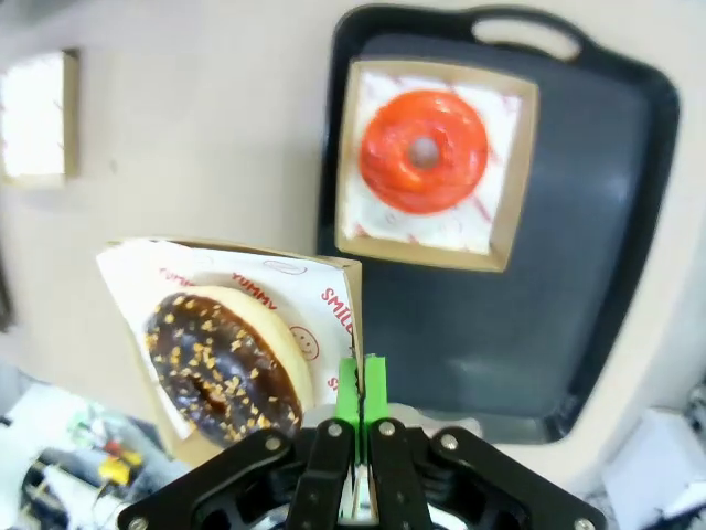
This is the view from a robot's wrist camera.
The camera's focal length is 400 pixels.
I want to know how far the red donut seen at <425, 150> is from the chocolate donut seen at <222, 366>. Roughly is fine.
~20 cm
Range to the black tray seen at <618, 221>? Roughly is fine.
~30 cm
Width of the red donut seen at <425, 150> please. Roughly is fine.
~9 cm
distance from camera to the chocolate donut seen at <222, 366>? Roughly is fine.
~15 cm
